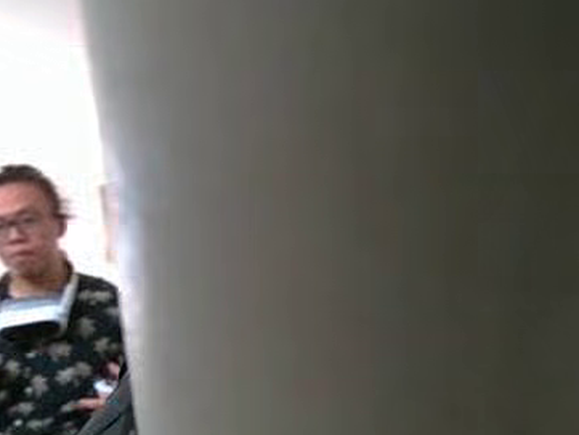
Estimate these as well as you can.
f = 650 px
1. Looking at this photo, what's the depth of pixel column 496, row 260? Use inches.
1.8 inches
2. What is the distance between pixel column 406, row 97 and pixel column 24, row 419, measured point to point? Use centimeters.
149.1 centimeters
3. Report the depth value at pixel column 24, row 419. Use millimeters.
1346 millimeters
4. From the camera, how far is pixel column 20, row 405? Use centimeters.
135.4 centimeters
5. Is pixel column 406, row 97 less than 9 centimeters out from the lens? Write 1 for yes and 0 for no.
1
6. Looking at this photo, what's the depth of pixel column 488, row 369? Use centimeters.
4.8 centimeters
